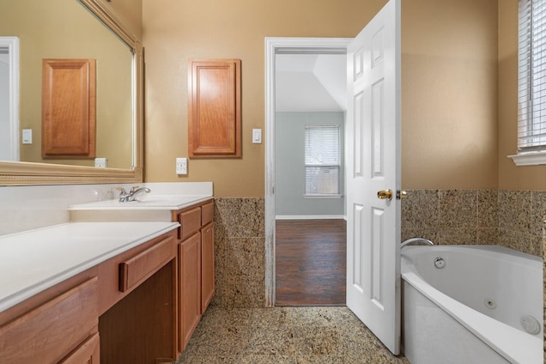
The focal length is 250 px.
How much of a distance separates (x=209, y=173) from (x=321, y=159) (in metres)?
4.09

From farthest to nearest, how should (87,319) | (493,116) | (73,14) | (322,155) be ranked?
(322,155), (493,116), (73,14), (87,319)

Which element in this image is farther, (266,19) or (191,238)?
(266,19)

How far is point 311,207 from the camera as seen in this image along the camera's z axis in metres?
5.74

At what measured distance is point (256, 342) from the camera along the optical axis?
5.16 feet

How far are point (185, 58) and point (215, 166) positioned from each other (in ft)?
2.94

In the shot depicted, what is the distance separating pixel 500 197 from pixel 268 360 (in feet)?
6.78

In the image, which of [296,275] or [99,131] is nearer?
[99,131]

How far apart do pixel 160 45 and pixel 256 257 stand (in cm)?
187

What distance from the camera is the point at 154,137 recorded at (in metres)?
2.02

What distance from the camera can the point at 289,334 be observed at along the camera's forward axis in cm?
166

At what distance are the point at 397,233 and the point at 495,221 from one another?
116 centimetres

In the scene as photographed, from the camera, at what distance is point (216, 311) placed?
1.94 metres

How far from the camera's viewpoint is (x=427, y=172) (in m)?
1.97

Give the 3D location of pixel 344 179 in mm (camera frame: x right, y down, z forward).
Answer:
(1638, -47, 5719)

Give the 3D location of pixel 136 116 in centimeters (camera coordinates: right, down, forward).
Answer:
(-105, -50, 191)

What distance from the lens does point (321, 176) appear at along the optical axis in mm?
5758

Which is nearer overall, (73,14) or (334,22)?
(73,14)

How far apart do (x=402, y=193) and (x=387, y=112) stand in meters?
0.49

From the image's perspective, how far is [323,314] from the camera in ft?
6.19

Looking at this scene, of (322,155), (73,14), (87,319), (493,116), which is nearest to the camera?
(87,319)

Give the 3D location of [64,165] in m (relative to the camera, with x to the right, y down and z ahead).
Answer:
(-1.05, -0.08, 1.26)

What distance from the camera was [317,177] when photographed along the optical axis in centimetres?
576
